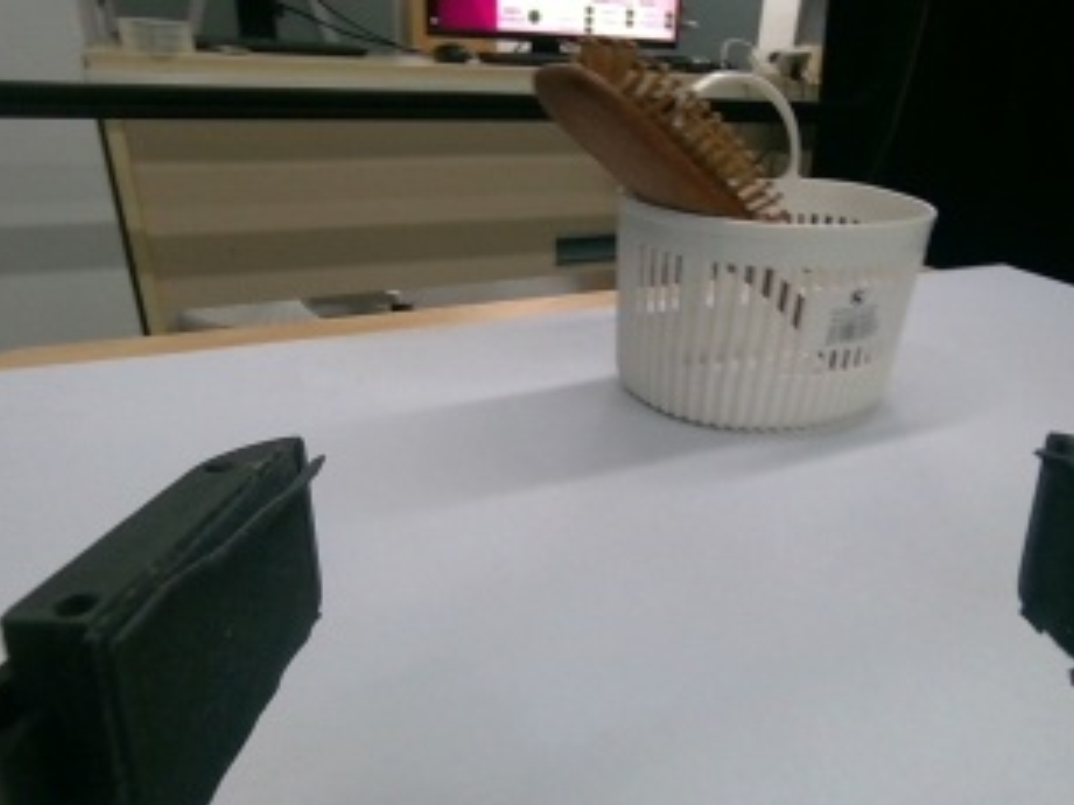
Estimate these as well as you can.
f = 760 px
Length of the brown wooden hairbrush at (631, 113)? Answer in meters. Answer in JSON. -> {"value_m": 0.09}
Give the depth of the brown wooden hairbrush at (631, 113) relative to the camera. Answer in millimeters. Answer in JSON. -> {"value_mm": 291}
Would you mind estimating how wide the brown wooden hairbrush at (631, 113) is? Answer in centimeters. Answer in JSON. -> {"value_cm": 5}
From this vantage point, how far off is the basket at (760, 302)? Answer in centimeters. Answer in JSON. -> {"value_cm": 33}
